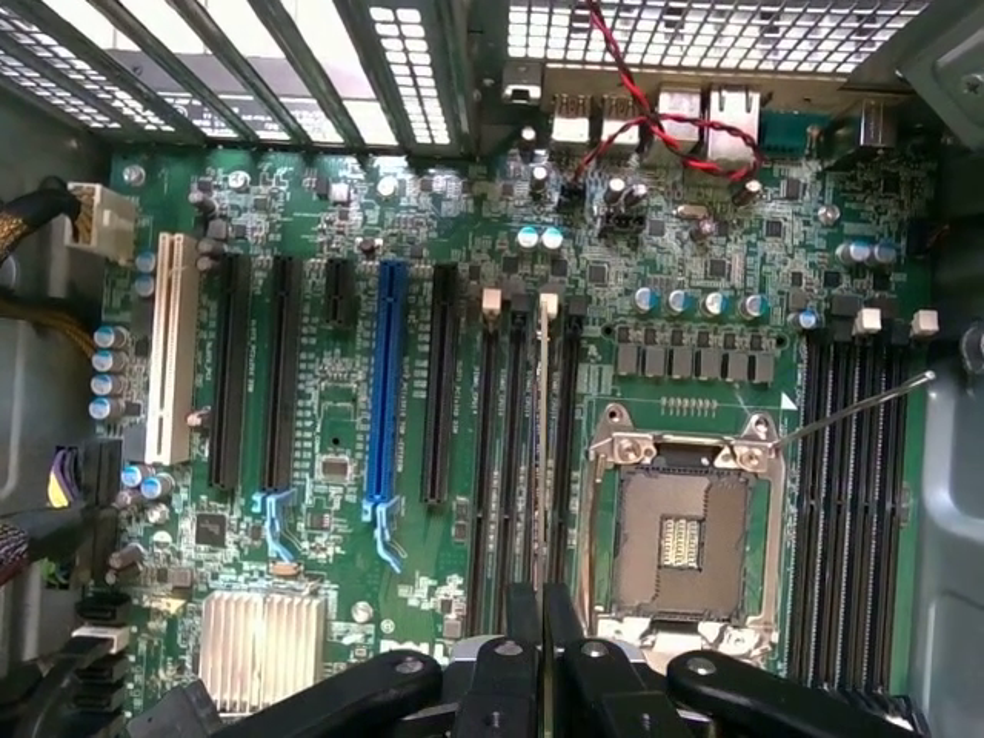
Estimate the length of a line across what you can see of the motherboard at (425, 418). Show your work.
Actual size ≈ 31.9 cm
Opposite edges: (103, 431), (922, 399)
Size in pixels = √((922 − 103)² + (431 − 399)²) = 820 px
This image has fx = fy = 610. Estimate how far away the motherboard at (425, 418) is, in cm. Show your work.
Depth = focal length × actual size / size in pixels = 610 × 31.9 / 820 = 23.7 cm
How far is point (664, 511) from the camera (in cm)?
23.1
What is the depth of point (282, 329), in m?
0.231
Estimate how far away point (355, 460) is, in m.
0.235
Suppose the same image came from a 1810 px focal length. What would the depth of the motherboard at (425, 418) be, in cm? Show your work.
Depth = focal length × actual size / size in pixels = 1810 × 31.9 / 820 = 70.4 cm
